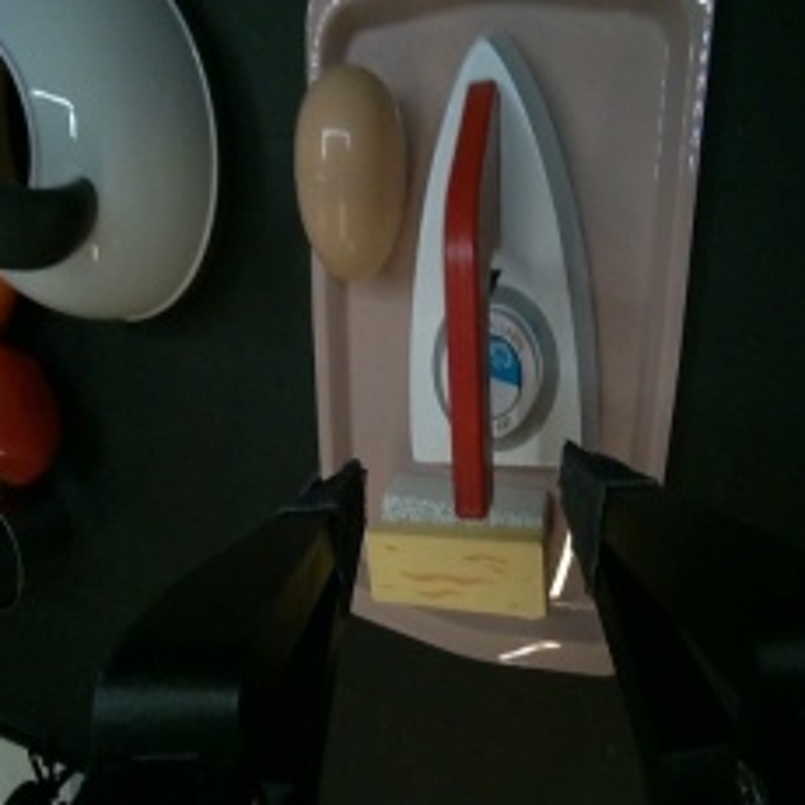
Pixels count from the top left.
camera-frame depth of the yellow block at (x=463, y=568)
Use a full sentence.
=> The yellow block at (x=463, y=568) is at a depth of 222 millimeters.
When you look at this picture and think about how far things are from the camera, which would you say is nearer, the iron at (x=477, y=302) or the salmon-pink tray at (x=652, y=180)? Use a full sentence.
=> In the comparison between the iron at (x=477, y=302) and the salmon-pink tray at (x=652, y=180), the closer to the camera is the iron.
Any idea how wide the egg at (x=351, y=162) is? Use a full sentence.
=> A grasp on the egg at (x=351, y=162) requires a jaw opening of about 40 millimeters.
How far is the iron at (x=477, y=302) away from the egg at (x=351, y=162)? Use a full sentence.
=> The egg at (x=351, y=162) lies at a distance from the iron at (x=477, y=302) of about 74 millimeters.
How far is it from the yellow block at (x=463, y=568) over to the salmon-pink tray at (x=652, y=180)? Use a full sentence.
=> A string stretched from the yellow block at (x=463, y=568) to the salmon-pink tray at (x=652, y=180) would measure 132 millimeters.
